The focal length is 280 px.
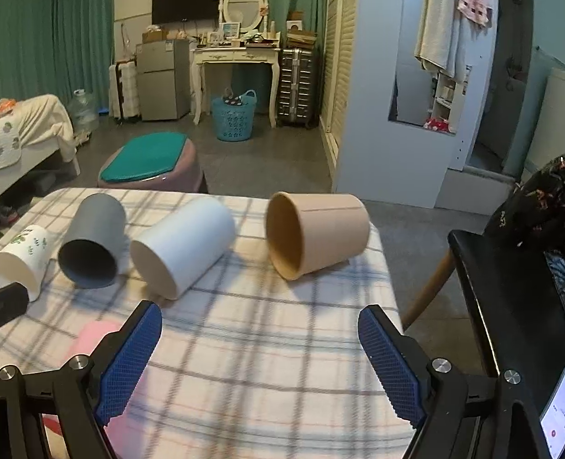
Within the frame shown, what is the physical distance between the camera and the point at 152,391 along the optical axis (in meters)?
0.183

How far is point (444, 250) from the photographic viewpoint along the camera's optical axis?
1199 millimetres

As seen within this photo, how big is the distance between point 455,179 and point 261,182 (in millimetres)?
1118

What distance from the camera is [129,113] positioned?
2.352 meters

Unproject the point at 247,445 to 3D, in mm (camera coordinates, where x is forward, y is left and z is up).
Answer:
(160, 22, -157)

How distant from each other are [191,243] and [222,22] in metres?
2.710

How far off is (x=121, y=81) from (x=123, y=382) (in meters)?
2.958

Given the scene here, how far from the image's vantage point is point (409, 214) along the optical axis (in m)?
1.421

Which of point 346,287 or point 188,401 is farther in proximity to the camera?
point 346,287

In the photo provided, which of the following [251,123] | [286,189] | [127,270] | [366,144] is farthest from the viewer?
[251,123]

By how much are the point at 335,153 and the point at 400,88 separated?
61.0 centimetres

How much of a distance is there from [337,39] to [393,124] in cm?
91.4

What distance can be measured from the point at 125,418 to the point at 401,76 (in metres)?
1.434

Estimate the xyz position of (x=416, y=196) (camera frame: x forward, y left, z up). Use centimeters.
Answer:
(143.4, -74.6, 18.0)

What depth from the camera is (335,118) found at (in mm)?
1713

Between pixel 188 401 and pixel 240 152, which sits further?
pixel 240 152

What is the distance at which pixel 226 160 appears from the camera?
1766 mm

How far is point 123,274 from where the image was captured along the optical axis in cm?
28.1

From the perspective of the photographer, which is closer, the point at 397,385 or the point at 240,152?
the point at 397,385

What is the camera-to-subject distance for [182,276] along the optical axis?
0.778ft

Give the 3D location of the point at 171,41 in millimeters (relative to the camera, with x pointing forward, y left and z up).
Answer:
(1966, 964, 1696)

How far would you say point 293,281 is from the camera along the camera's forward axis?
0.974 feet

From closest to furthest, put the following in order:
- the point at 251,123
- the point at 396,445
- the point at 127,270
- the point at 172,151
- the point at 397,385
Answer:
the point at 397,385 < the point at 396,445 < the point at 127,270 < the point at 172,151 < the point at 251,123
